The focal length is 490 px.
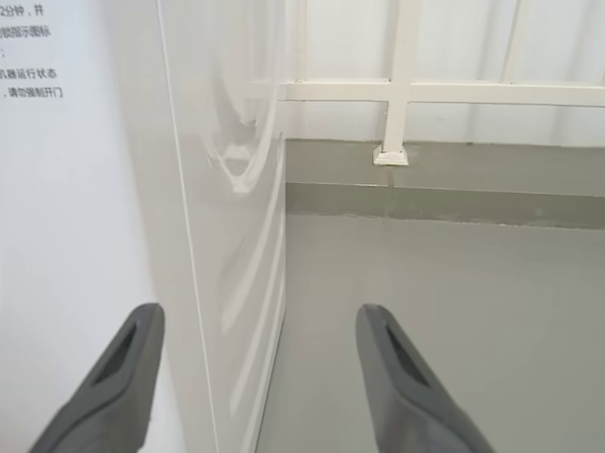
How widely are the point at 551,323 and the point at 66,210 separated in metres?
0.793

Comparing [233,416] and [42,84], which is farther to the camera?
[233,416]

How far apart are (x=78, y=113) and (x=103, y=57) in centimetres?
2.3

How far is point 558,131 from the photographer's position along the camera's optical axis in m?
1.265

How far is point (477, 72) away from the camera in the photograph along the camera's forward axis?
118.3 centimetres

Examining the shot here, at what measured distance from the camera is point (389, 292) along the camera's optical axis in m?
0.863

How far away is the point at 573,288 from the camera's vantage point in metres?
0.888

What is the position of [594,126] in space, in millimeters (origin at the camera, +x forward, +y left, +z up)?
(1254, -684, 233)

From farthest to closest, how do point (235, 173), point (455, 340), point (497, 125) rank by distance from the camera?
point (497, 125)
point (455, 340)
point (235, 173)

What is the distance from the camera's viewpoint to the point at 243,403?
452 mm

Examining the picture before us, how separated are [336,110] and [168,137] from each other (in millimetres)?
1040

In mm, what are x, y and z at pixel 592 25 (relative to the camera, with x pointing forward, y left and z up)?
(1114, -596, 414)

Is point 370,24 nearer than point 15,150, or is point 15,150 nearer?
point 15,150

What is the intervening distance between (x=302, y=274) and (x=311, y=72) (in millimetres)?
528

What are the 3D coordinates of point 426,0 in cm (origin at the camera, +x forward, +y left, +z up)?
(112.8, -25.8, 48.1)

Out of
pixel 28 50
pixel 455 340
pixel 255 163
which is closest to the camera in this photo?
pixel 28 50

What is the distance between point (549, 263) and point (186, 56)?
89.2cm

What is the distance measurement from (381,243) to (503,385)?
1.298 ft

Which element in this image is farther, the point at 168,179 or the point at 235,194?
the point at 235,194

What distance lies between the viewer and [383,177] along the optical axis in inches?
43.96

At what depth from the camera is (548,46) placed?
114.2 centimetres

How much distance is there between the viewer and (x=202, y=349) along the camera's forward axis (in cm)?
29.6

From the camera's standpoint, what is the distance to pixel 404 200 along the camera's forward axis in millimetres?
1083
